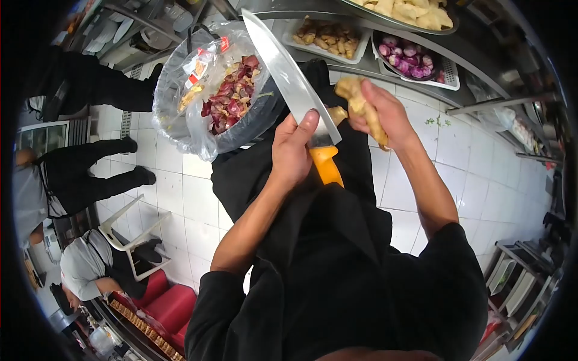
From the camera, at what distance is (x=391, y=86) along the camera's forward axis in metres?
0.757

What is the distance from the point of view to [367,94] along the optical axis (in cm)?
21.9

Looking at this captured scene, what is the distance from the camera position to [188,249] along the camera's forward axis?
111.0 cm

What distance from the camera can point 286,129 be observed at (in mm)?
254

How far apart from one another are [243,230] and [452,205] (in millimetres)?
406

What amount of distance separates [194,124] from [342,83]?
0.353 meters

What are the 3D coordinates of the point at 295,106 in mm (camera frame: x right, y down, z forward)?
(1, -107, 243)

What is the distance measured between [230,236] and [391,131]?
321 mm

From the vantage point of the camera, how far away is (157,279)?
3.026ft

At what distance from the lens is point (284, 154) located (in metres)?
0.245

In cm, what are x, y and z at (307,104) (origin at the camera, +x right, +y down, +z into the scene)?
(1.8, -11.0, 24.0)

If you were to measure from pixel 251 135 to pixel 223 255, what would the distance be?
0.875 feet

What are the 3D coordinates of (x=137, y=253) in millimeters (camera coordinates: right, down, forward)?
(-1134, 501, 894)

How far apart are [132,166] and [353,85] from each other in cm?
156.0

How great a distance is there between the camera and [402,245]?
2.984 feet

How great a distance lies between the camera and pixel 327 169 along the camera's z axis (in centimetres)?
28.3

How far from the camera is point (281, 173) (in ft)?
0.848
